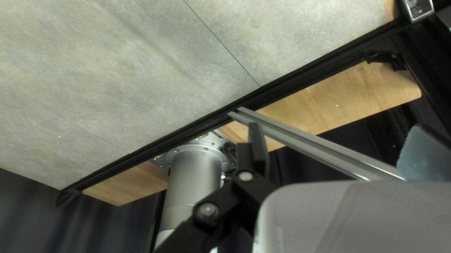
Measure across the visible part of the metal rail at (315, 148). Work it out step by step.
Real size ≈ 2.2 cm
Endpoints: (312, 157), (320, 137)
Size in pixels = √((320 − 312)² + (157 − 137)²) = 22 px
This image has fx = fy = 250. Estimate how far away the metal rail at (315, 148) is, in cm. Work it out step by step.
Depth = focal length × real size ÷ size in pixels = 250 × 2.2 ÷ 22 = 25.0 cm
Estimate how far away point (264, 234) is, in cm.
7.1
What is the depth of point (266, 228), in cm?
7.2
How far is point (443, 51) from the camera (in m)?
0.23
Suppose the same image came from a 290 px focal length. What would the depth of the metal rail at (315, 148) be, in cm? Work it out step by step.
Depth = focal length × real size ÷ size in pixels = 290 × 2.2 ÷ 22 = 29.0 cm
